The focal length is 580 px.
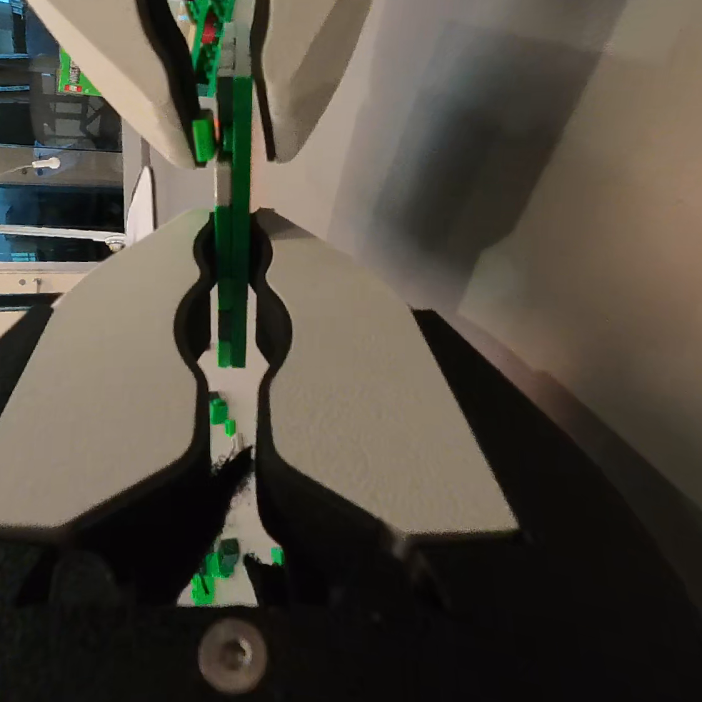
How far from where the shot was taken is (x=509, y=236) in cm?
12.1

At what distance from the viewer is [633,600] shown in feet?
0.229

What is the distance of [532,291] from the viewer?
0.118 metres

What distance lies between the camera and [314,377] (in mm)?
85

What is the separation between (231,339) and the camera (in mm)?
124

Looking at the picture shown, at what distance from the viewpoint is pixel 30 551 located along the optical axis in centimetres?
6.0

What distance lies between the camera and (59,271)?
11.626 ft

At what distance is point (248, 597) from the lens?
28.0 cm
